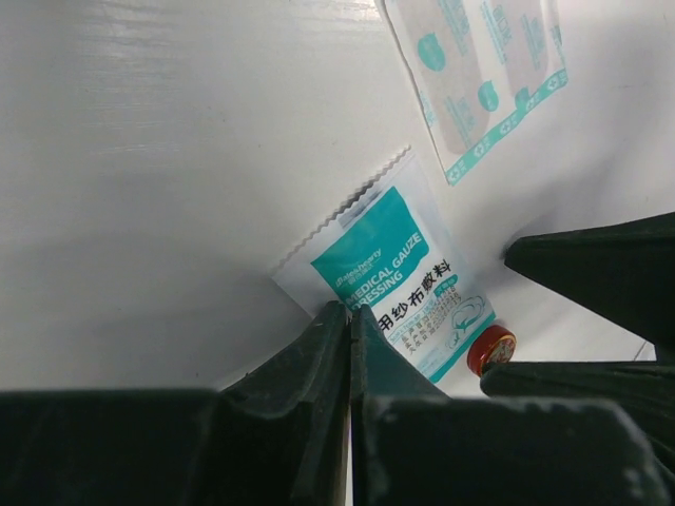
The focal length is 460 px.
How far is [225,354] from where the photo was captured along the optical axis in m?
0.135

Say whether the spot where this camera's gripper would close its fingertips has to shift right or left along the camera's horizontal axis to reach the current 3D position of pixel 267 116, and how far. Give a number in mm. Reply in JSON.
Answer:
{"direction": "left", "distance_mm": 22}

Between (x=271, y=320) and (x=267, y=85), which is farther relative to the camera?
(x=271, y=320)

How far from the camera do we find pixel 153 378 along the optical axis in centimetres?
12.6

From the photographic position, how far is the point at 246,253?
0.127 m

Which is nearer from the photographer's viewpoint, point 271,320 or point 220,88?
point 220,88

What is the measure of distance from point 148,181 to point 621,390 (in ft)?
0.432

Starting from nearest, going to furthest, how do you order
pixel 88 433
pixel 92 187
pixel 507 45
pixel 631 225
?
pixel 88 433 → pixel 92 187 → pixel 507 45 → pixel 631 225

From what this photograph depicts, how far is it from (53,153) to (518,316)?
0.198 m

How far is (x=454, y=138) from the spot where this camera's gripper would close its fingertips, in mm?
66

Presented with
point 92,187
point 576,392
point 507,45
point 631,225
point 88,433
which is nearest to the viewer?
point 88,433

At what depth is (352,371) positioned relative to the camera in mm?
89

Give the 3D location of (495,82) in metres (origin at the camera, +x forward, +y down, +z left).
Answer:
(0.152, -0.058, -0.053)

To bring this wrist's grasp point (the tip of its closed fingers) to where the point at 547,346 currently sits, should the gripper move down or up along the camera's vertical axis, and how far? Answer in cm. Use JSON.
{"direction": "down", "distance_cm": 3.4}

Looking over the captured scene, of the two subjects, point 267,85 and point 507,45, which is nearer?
point 267,85

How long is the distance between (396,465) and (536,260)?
17.5 cm

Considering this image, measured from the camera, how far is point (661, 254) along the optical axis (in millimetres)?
163

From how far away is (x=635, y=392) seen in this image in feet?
0.380

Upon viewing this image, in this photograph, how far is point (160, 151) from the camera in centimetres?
10.5

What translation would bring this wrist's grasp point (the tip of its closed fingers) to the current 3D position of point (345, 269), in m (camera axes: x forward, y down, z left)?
(-0.002, -0.013, 0.002)

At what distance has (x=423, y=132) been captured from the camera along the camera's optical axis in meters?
0.143

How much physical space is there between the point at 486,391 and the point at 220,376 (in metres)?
0.083

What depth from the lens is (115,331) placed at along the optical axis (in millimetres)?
116

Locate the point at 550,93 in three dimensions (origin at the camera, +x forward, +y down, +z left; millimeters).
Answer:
(169, -61, -81)

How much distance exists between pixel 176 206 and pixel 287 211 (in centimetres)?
3.0

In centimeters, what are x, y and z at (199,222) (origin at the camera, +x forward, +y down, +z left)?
(11.7, -0.7, 3.4)
